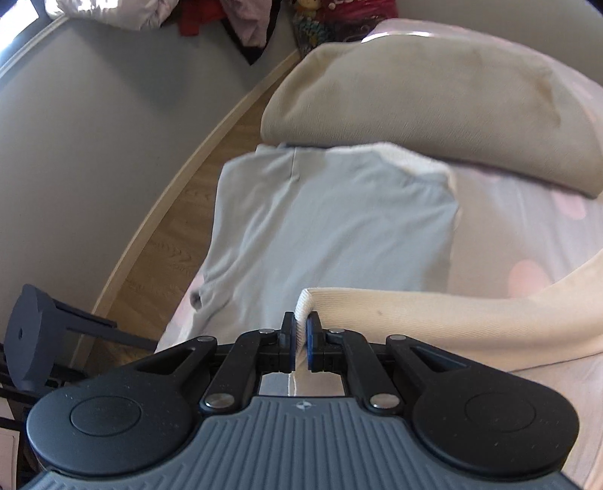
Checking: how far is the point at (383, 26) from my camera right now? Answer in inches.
Roughly 24.9 inches
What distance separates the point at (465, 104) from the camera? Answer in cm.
Roughly 28.9 centimeters
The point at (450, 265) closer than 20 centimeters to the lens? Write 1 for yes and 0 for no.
0
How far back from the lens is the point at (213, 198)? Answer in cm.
Roughly 106.3 centimeters
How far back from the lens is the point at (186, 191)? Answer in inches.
Roughly 44.1 inches
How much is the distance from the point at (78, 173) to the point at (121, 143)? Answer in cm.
Roughly 20.1 centimeters
